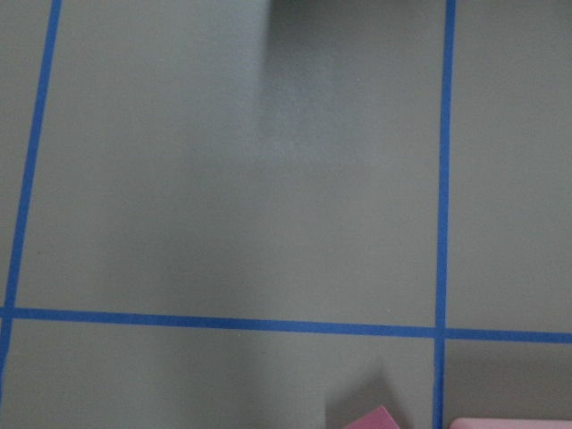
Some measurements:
**Is pixel (283, 368) more distant from the camera than 91 centimetres? True or false?**
False

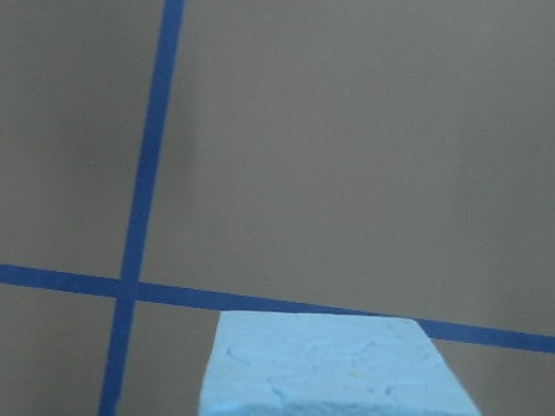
**Is pixel (488, 6) more distant from the camera than 20 centimetres? True or false?**
True

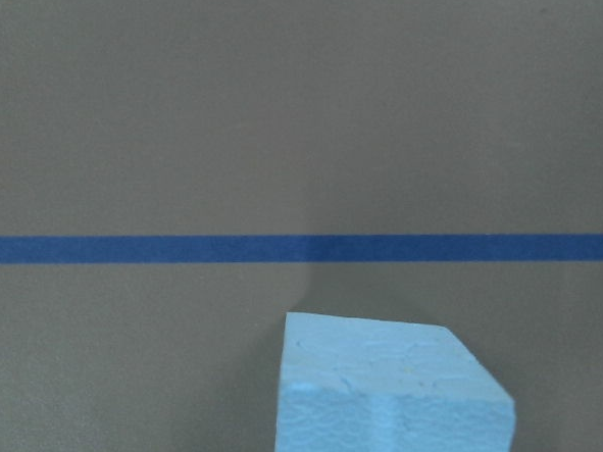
**Is pixel (51, 260) more distant from the camera than 8 centimetres? True or false?**
True

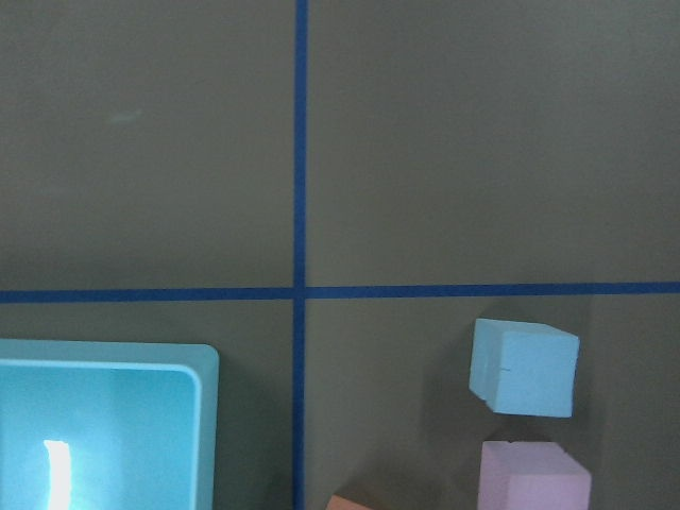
**Is pixel (266, 432) more distant from the camera than 100 centimetres? True or false?**
False

